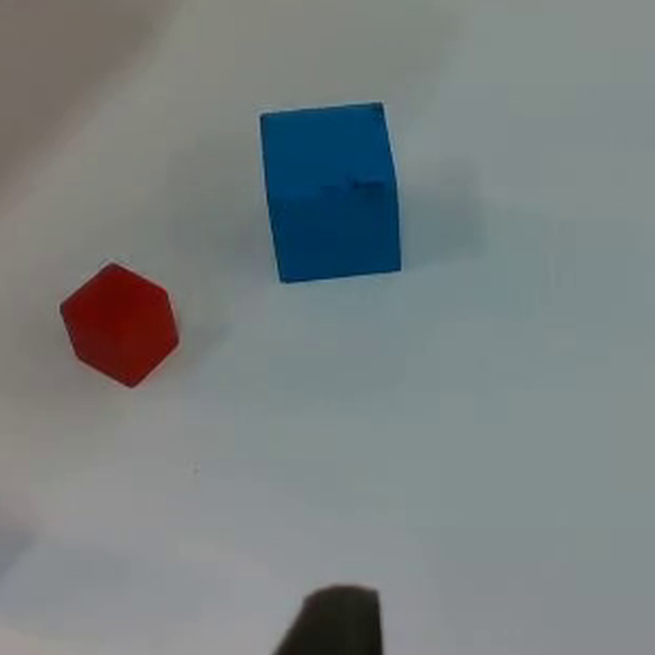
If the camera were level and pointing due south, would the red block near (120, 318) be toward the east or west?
east
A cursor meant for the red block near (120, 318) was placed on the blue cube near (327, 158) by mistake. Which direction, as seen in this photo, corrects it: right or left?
left
